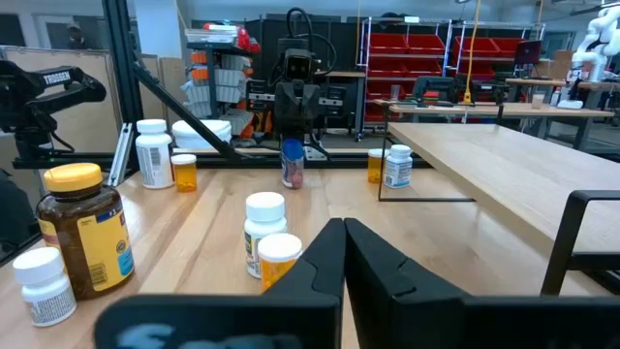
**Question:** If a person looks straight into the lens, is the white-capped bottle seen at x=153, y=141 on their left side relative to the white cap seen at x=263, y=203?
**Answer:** no

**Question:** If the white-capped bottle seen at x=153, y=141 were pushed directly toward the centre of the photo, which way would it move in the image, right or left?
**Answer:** right

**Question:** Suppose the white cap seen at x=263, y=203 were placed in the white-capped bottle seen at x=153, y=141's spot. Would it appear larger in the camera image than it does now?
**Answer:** no

